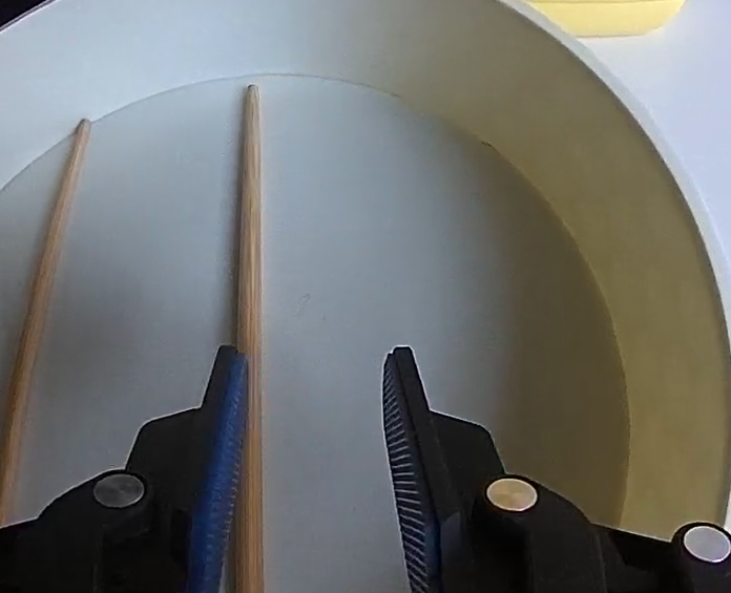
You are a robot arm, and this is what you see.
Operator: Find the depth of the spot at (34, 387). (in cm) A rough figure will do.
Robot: 20 centimetres.
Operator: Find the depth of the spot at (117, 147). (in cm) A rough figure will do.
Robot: 23 centimetres.
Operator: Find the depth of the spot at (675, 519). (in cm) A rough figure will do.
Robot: 12 centimetres.
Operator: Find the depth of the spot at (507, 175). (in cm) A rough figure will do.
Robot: 20 centimetres.
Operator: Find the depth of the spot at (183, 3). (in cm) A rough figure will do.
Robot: 21 centimetres.
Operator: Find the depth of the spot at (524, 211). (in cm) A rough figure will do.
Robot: 20 centimetres.
